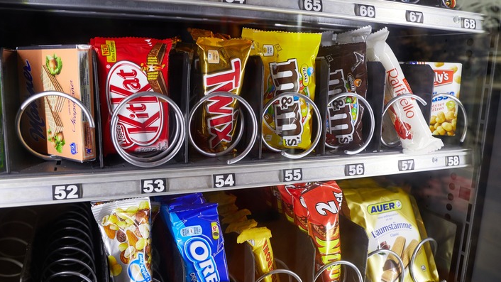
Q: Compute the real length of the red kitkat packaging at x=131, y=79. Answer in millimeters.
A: 107 mm
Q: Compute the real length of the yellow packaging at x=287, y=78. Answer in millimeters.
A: 123 mm
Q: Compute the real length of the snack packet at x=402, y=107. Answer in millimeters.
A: 144 mm
